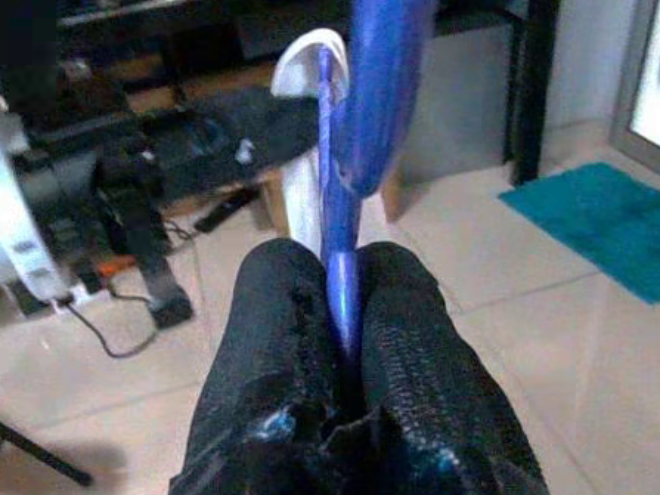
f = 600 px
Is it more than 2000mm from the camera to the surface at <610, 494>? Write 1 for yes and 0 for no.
0
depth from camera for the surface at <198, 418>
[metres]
Around 0.066m.
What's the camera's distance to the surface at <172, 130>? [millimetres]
Approximately 198mm.
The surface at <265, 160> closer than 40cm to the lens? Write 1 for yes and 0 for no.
1
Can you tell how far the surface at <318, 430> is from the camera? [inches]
Looks like 2.4in.
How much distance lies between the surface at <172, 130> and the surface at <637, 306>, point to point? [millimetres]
About 1163mm.
